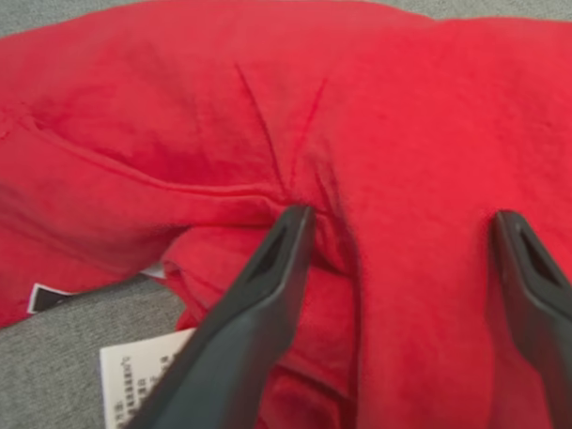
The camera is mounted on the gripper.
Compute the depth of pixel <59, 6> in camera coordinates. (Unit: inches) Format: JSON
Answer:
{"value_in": 8.3}
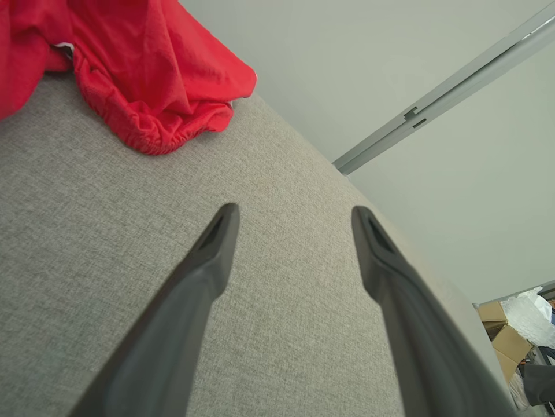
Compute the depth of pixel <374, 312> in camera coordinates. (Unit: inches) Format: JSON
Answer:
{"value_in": 11.6}
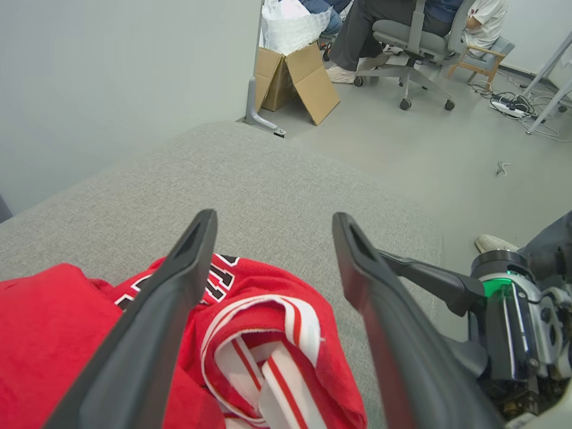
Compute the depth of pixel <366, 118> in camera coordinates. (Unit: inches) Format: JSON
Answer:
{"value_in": 66.4}
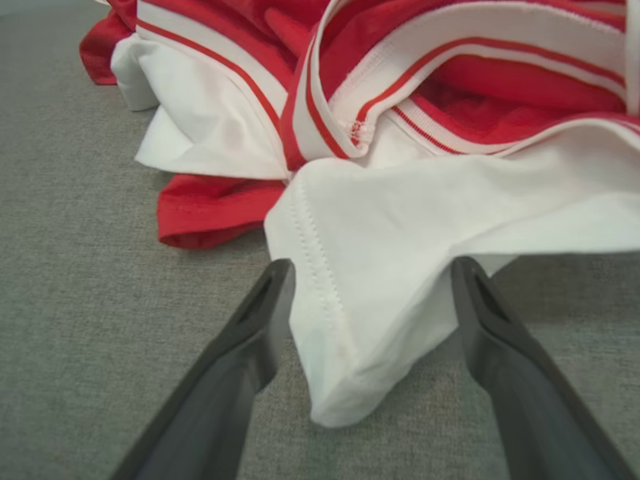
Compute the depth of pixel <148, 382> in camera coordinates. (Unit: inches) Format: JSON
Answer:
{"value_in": 6.2}
